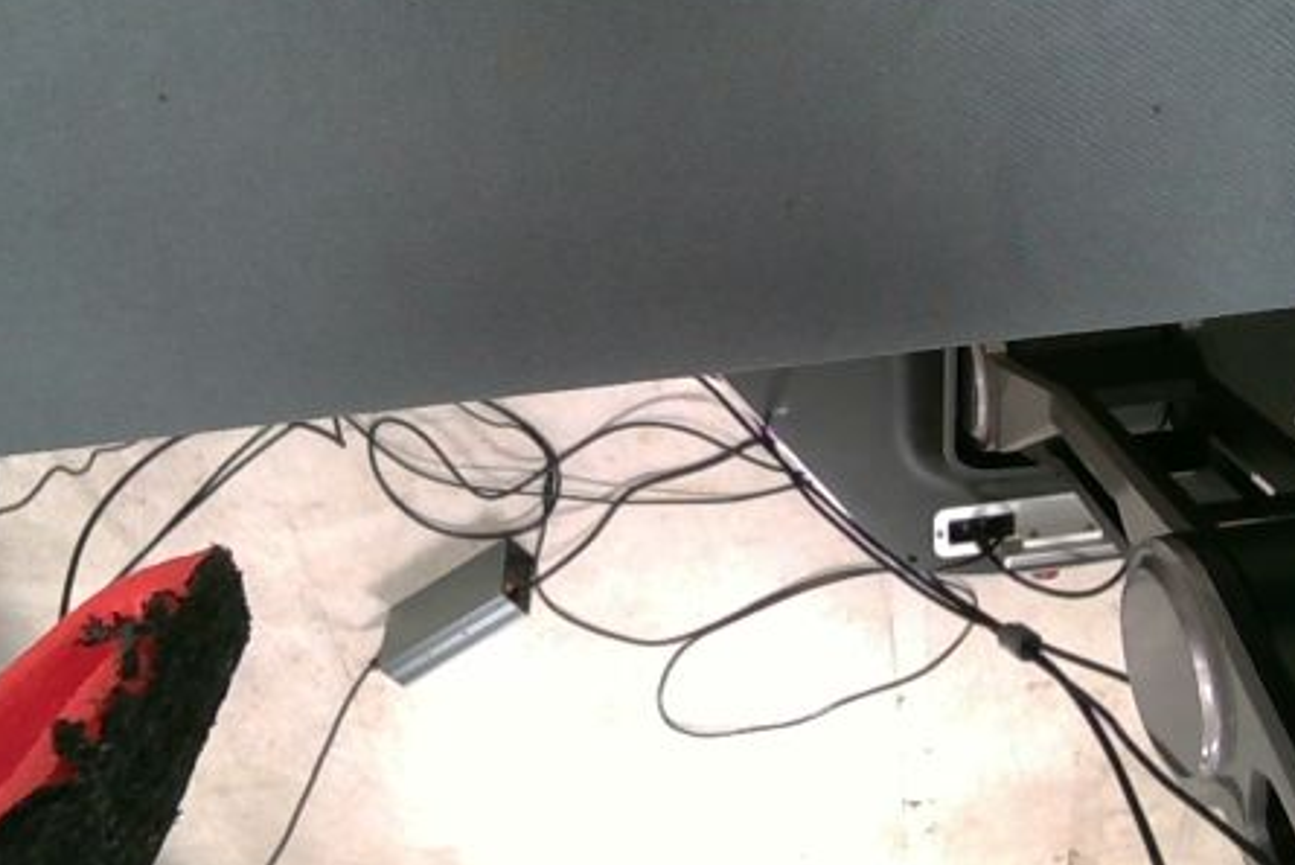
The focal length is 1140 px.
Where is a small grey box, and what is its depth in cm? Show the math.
Location: (487, 592)
Edge pixels: (379, 655), (533, 563)
Size in pixels = sqrt((533 - 379)^2 + (655 - 563)^2) = 179 px
Actual size: about 22.2 cm
Distance = focal length * actual size / size in pixels = 1140 * 22.2 / 179 = 141.4 cm
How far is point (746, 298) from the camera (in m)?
0.200
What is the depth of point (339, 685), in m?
1.520
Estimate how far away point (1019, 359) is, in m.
0.820
